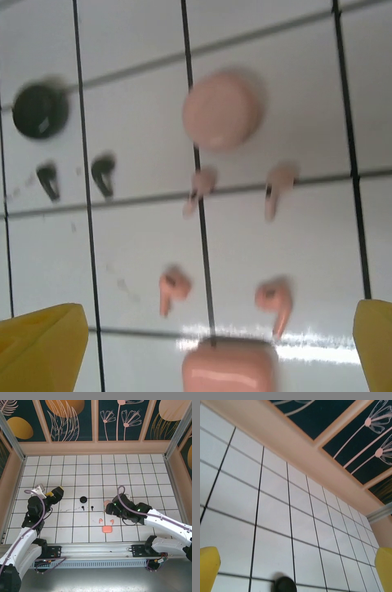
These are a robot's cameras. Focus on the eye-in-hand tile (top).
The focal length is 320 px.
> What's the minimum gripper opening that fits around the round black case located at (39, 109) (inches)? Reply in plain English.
1.9 inches or so.
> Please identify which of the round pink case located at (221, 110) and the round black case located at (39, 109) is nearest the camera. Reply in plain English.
The round pink case, by the look of it.
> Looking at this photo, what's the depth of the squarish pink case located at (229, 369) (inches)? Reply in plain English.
About 8.0 inches from the camera.
